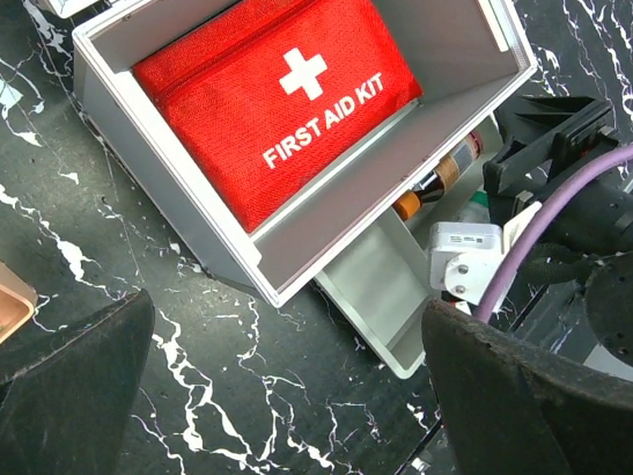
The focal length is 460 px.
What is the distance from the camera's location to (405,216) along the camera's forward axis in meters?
0.387

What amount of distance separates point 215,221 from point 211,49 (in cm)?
15.1

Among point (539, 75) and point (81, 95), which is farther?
point (539, 75)

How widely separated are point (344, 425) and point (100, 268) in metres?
0.249

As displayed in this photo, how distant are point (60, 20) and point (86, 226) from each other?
13.4cm

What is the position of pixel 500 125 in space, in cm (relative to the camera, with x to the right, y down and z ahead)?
(13.7, -8.3, 34.8)

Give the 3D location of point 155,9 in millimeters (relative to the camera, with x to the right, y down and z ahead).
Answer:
(-79, -111, 219)

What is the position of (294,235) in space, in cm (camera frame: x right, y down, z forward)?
(-1.5, -0.1, 30.2)

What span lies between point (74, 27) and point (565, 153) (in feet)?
1.076

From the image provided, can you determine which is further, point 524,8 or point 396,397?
point 524,8

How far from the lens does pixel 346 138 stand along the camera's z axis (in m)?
0.349

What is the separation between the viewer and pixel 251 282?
0.758ft

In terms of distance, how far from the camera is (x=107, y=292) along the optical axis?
0.303m

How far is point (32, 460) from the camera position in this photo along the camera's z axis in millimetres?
79

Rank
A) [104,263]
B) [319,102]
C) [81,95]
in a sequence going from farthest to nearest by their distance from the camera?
[319,102]
[104,263]
[81,95]

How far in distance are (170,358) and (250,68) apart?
215 millimetres

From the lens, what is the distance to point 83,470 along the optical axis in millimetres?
98

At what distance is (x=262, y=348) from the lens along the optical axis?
0.361 metres

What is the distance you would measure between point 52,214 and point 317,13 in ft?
0.753

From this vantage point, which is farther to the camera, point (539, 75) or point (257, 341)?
point (539, 75)

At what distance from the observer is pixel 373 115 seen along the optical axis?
35.8cm

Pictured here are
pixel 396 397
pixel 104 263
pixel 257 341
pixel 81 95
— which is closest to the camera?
pixel 81 95

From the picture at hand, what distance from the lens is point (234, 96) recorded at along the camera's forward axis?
0.312 metres
